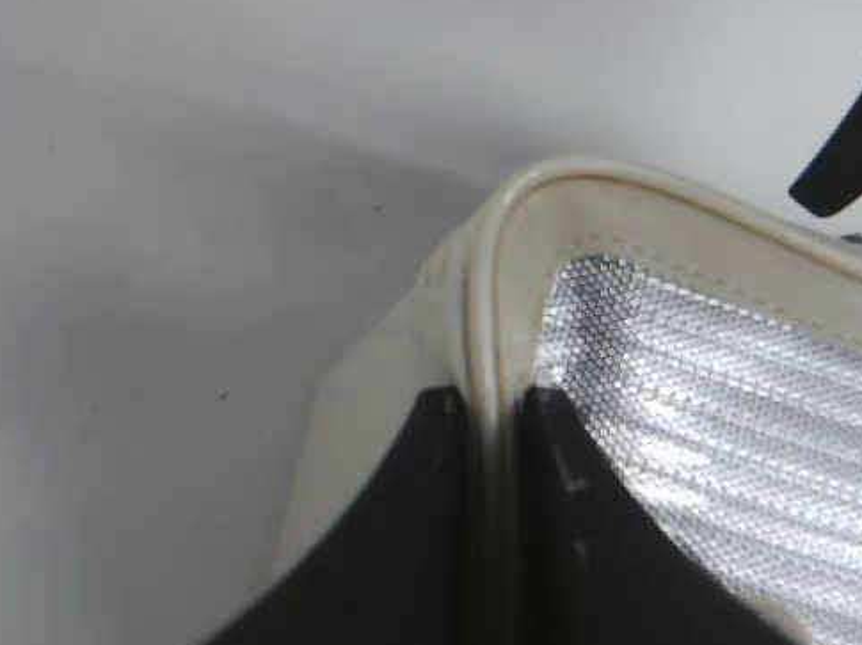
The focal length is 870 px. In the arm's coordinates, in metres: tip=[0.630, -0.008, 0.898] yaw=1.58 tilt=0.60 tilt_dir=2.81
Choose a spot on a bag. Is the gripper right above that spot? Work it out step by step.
Bag: at (509, 430)
Going straight down, the gripper lands at: (487, 446)
Error right in the picture ≈ 0.000 m
Error up in the picture ≈ 0.002 m
Picture right, in the arm's axes = (cos(yaw), sin(yaw)) = (cos(1.58), sin(1.58)) = (-0.009, 1.000)
Picture up, in the arm's axes = (-sin(yaw), cos(yaw)) = (-1.000, -0.009)
Move = error right * picture right + error up * picture up = 0.000 * (-0.009, 1.000) + 0.002 * (-1.000, -0.009) = (-0.002, 0.000) m
Goal = tip + move = (0.630, -0.008) + (-0.002, 0.000) = (0.628, -0.008) m
Length of the move = sqrt((-0.002)^2 + 0.000^2) = 0.002 m
Lined up (within 0.02 m)? 0.002 < 0.02, so yes
